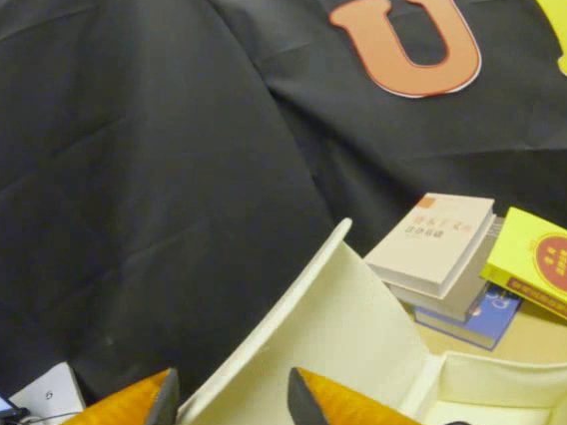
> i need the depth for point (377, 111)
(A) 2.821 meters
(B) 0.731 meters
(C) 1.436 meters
B
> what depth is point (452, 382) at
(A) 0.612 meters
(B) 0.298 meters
B
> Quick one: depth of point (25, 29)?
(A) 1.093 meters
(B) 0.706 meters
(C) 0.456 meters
C
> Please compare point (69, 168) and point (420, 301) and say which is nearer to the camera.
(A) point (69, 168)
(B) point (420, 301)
B
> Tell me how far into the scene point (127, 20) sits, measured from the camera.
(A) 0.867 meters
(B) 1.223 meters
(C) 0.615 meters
C
